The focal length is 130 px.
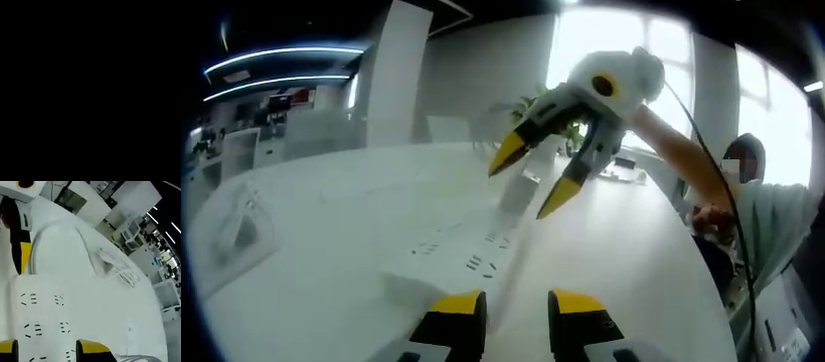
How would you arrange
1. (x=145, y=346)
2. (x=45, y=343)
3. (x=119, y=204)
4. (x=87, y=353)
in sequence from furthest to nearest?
(x=119, y=204) → (x=145, y=346) → (x=45, y=343) → (x=87, y=353)

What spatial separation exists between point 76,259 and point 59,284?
0.391ft

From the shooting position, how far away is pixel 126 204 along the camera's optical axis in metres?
3.993

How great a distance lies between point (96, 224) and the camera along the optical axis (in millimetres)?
2062

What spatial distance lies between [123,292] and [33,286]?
36.0 centimetres

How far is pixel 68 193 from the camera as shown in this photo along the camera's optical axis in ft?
5.556

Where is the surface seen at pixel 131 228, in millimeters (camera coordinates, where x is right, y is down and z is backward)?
(1141, -1096, -3196)

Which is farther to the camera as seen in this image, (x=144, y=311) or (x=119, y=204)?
(x=119, y=204)

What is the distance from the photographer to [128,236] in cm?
313.8

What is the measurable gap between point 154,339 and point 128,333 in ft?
0.935

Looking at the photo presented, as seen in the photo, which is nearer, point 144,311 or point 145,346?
point 145,346

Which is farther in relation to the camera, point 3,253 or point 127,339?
point 127,339

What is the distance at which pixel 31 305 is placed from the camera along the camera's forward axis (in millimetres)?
157

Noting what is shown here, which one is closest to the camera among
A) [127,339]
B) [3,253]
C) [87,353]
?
[87,353]

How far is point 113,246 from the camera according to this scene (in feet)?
2.242

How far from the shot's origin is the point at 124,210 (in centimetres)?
414.2

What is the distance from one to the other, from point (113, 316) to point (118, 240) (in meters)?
3.296

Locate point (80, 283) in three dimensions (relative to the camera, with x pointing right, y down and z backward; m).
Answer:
(-0.023, 0.029, -0.309)

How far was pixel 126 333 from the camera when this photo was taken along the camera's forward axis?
34.7 centimetres

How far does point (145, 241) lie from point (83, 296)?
10.645 feet

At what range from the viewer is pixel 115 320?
0.335 m

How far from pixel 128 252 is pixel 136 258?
0.339m

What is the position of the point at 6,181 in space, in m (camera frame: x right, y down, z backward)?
(-0.092, -0.121, -0.112)
